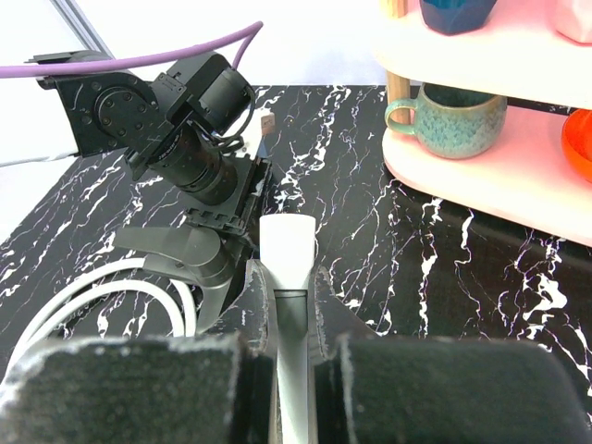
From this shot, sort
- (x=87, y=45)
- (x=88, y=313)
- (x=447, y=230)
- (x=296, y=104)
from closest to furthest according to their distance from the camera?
(x=447, y=230)
(x=88, y=313)
(x=296, y=104)
(x=87, y=45)

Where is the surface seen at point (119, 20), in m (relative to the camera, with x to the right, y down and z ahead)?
(-0.372, -0.424, 0.740)

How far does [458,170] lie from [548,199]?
10.4 cm

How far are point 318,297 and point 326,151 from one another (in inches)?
19.56

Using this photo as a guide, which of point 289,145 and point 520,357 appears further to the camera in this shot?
point 289,145

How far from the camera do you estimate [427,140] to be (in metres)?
0.459

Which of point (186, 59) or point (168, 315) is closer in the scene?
point (186, 59)

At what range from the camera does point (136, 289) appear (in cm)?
50.5

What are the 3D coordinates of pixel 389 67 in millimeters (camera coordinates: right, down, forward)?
(91, -161, 365)

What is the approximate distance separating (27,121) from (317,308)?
24.7 centimetres

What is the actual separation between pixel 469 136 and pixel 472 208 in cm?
9.2

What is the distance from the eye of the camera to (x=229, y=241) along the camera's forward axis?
45.1cm

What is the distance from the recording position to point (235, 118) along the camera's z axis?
1.139ft

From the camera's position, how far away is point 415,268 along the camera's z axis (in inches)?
16.89

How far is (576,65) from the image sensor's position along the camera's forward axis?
11.30 inches

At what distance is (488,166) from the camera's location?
44.9 centimetres

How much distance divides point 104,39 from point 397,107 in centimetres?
70.2

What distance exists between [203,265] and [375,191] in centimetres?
25.5

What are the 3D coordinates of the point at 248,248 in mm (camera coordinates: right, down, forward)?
(-66, 29, 465)

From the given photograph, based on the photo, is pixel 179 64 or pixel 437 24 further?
pixel 437 24

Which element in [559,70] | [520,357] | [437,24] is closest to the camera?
[520,357]

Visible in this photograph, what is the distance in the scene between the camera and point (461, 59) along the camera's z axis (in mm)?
327

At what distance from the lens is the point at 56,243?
24.07 inches
